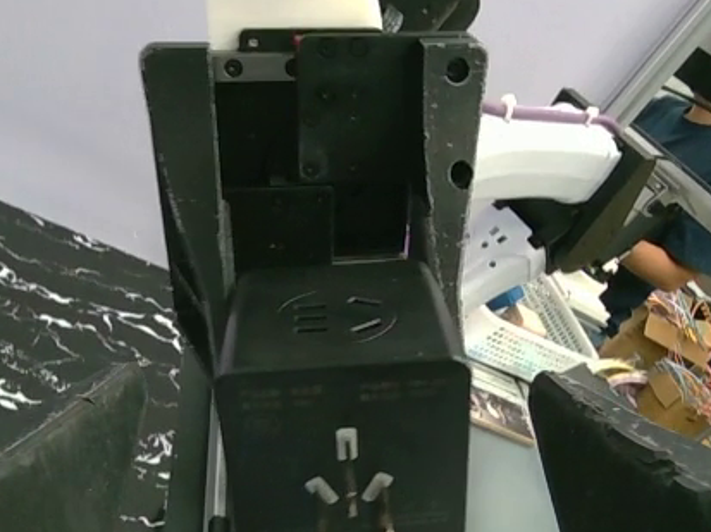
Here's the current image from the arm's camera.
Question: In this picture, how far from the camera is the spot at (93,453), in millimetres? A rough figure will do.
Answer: 118 mm.

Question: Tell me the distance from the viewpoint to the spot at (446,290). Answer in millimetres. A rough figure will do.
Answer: 222 mm.

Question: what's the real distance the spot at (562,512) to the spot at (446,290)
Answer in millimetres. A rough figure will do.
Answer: 103 mm.

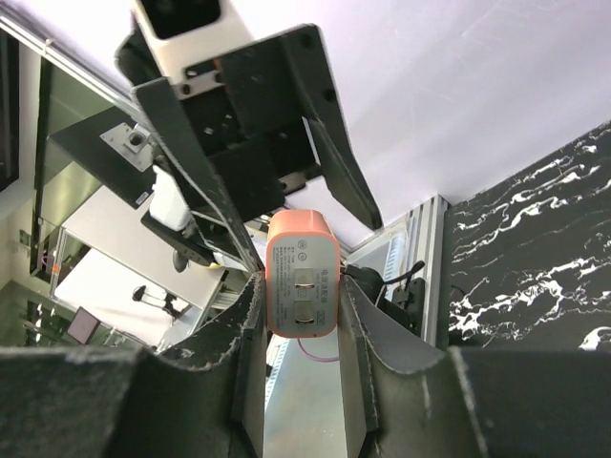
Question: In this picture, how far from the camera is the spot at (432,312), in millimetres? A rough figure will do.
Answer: 579 mm.

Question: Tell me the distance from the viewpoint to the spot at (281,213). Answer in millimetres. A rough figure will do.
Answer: 153 mm.

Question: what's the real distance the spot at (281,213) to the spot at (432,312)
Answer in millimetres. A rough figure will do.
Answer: 490 mm.

